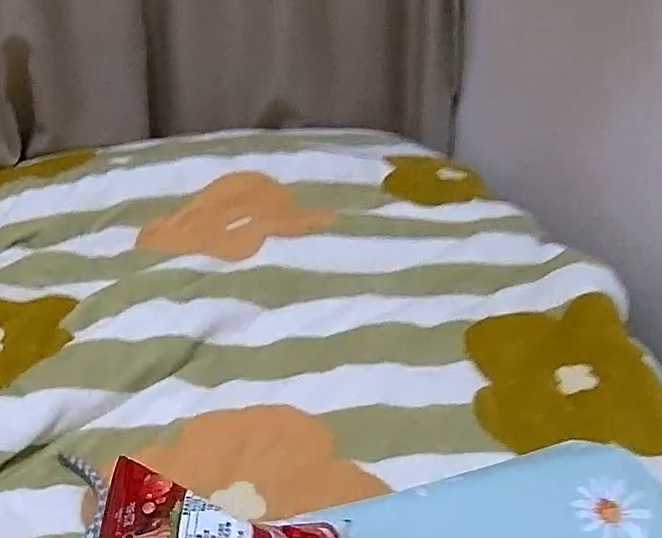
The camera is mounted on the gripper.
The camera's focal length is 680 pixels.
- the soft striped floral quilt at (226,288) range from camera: 83 centimeters
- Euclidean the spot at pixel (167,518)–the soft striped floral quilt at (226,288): 59 centimeters
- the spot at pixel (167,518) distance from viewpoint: 25 centimeters
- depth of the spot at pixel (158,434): 63 centimeters
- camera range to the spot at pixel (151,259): 88 centimeters
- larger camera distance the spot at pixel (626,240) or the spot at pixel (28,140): the spot at pixel (28,140)
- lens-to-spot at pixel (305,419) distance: 67 centimeters
